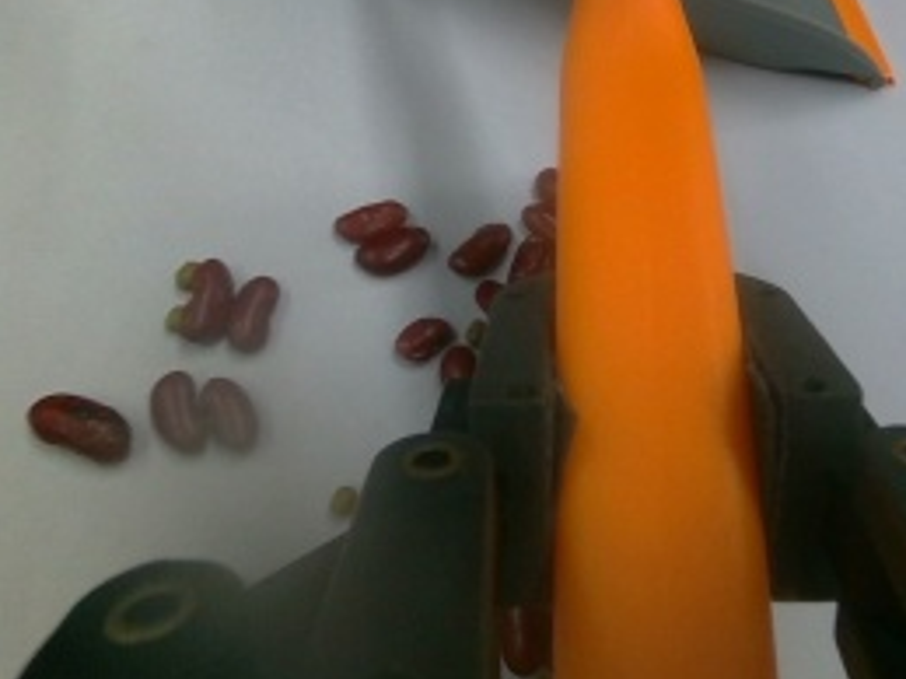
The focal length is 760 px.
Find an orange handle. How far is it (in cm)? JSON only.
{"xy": [659, 547], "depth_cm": 7.4}
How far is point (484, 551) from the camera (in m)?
0.059
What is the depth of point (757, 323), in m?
0.091
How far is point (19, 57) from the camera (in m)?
0.167
